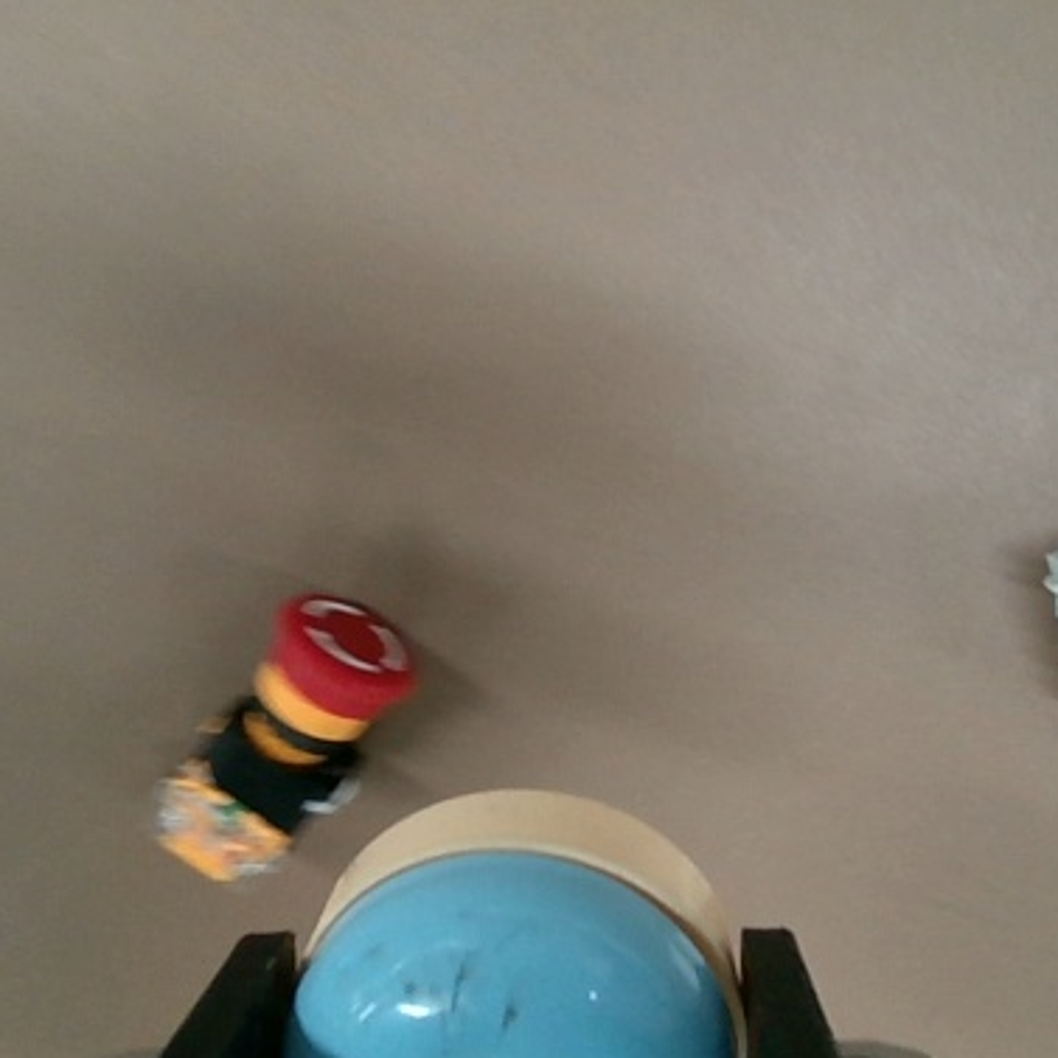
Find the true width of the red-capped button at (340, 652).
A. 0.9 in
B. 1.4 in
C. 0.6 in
B
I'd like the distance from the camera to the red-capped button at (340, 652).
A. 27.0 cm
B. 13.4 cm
A
